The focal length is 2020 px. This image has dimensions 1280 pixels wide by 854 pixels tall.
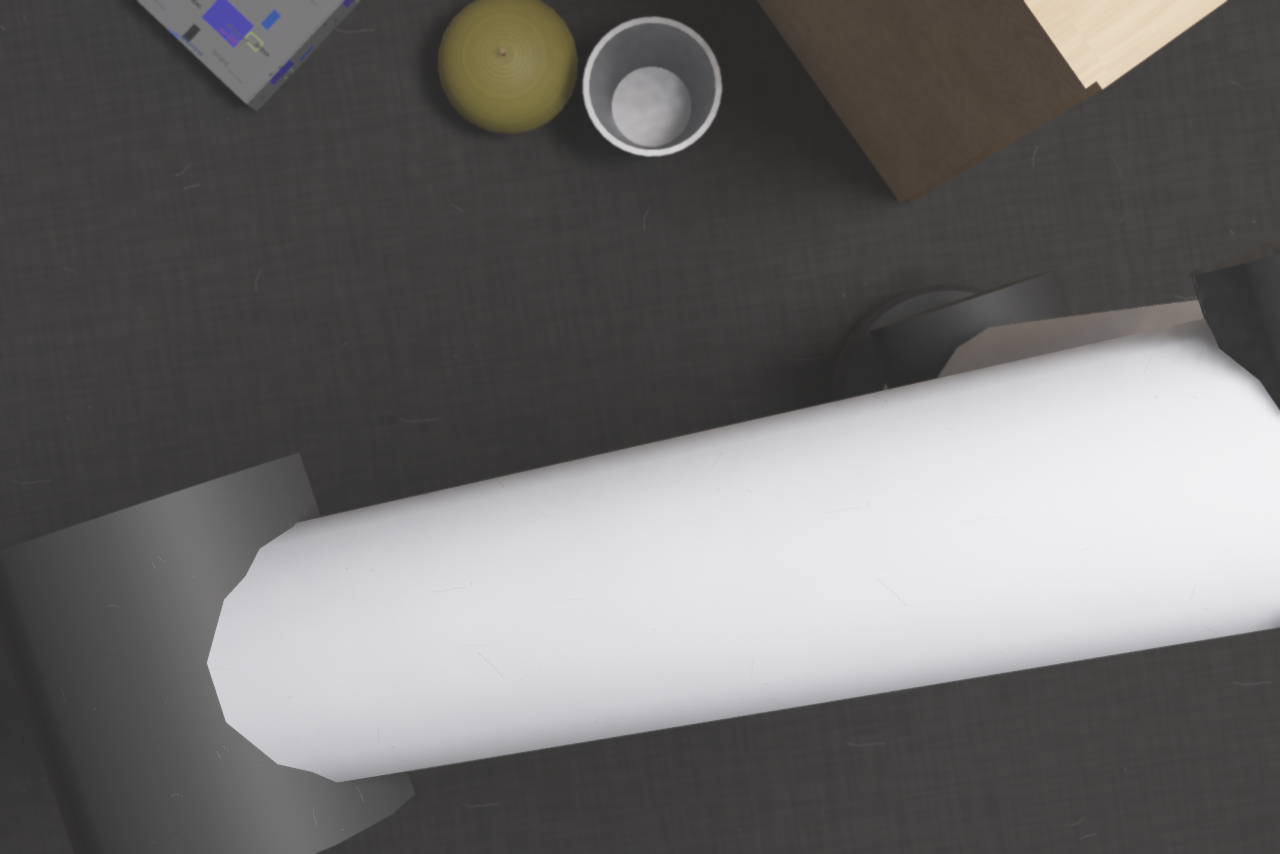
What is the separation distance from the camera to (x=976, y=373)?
0.49m

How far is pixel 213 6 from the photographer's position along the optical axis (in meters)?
1.15

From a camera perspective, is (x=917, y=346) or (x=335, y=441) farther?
(x=335, y=441)

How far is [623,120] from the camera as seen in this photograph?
1.18 m

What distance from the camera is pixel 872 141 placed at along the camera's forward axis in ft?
3.72

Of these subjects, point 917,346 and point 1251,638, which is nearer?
point 917,346

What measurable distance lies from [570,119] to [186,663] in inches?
27.03

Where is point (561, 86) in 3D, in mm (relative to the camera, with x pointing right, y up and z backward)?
(-44, 189, -1126)

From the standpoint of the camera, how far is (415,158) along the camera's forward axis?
118.2cm

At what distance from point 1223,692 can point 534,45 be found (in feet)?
1.80

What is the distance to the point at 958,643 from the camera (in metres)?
0.48

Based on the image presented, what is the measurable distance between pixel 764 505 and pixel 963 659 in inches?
2.35

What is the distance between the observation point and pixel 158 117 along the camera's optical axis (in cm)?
118.2

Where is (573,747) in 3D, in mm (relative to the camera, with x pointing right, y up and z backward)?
(-39, -189, -1193)

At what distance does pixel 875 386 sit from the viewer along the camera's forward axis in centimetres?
115.1

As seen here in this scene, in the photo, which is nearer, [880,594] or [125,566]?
[880,594]

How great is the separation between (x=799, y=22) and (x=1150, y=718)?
1.495ft

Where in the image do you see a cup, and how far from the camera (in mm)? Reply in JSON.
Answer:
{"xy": [652, 86], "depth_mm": 1177}
